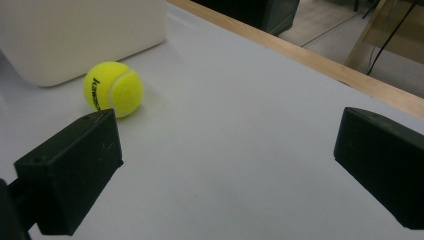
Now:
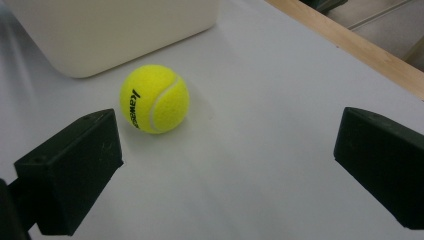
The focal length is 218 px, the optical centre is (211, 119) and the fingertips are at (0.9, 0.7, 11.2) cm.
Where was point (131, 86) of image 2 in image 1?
[92, 76]
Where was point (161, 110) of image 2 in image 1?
[118, 92]
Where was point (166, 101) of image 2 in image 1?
[122, 84]
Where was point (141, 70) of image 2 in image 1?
[100, 65]
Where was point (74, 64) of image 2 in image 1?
[42, 72]
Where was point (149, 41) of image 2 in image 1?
[108, 53]
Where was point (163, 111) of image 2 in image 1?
[119, 93]
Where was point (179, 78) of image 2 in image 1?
[132, 70]
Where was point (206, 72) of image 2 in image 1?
[160, 74]
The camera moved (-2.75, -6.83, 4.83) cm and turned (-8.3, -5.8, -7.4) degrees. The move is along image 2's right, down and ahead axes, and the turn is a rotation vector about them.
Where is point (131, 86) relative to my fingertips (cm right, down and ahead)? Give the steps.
Same point in image 1: (92, 76)
Lens distortion: small
Corrected for the turn = (92, 76) rotated by (8.3, 5.8, 7.4) degrees = (123, 31)
Disparity in y = 31 − 86 = -55 px
Pixels from centre = 31 − 119 = -88 px
Depth = (focal length × move down − pixels from centre × move ahead) / disparity = (218 × (-6.83) − (-88) × 4.83) / (-55) = (-1488.94 − (-425.04)) / (-55) = -1063.9 / (-55) = 19.3 cm
Right of the camera = (x − centre x) × depth / focal length = (131 − 211) × 19.3 / 218 = -7.1 cm
Down from the camera = (y − centre y) × depth / focal length = (86 − 119) × 19.3 / 218 = -2.9 cm
Offset = (right, down, depth) − fingertips = (-7.1, -2.9, 19.3) − (0.9, 0.7, 11.2) = (-8.0, -3.6, 8.1) cm
Is that point where the fingertips would close? no
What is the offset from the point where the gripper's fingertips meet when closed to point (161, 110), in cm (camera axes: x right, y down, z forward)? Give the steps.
Same point in image 1: (118, 92)
Lens distortion: small
Corrected for the turn = (118, 92) rotated by (8.3, 5.8, 7.4) degrees = (147, 50)
Disparity in y = 50 − 110 = -60 px
Pixels from centre = 50 − 119 = -69 px
Depth = (focal length × move down − pixels from centre × move ahead) / disparity = (218 × (-6.83) − (-69) × 4.83) / (-60) = (-1488.94 − (-333.27)) / (-60) = -1155.67 / (-60) = 19.3 cm
Right of the camera = (x − centre x) × depth / focal length = (161 − 211) × 19.3 / 218 = -4.4 cm
Down from the camera = (y − centre y) × depth / focal length = (110 − 119) × 19.3 / 218 = -0.8 cm
Offset = (right, down, depth) − fingertips = (-4.4, -0.8, 19.3) − (0.9, 0.7, 11.2) = (-5.3, -1.5, 8.1) cm
Is that point where the fingertips would close? no
